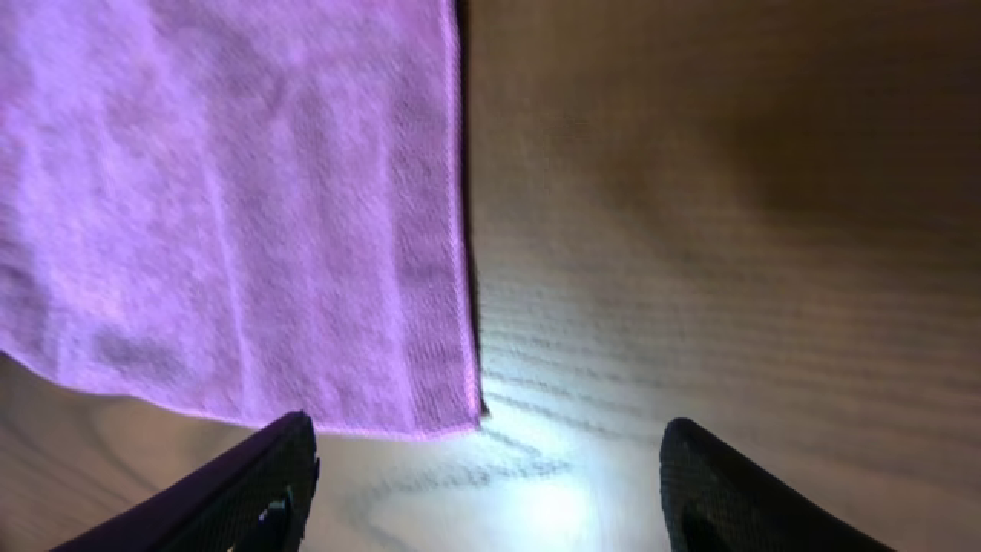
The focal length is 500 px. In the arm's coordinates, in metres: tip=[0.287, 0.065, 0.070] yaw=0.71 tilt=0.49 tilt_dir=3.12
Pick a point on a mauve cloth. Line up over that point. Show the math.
Mauve cloth: pixel (233, 259)
Where the gripper would land: (574, 353)
Offset right in the picture ≈ -0.152 m
Offset up in the picture ≈ 0.026 m
Picture right, in the arm's axes = (cos(yaw), sin(yaw)) = (cos(0.71), sin(0.71)) = (0.758, 0.652)
Picture up, in the arm's axes = (-sin(yaw), cos(yaw)) = (-0.652, 0.758)
Move = offset right * picture right + offset up * picture up = -0.152 * (0.758, 0.652) + 0.026 * (-0.652, 0.758) = (-0.132, -0.079) m
Goal = tip + move = (0.287, 0.065) + (-0.132, -0.079) = (0.155, -0.014) m
Length of the move = sqrt((-0.132)^2 + (-0.079)^2) = 0.154 m
Already lined up (within 0.02 m)? 0.154 >= 0.02, so no
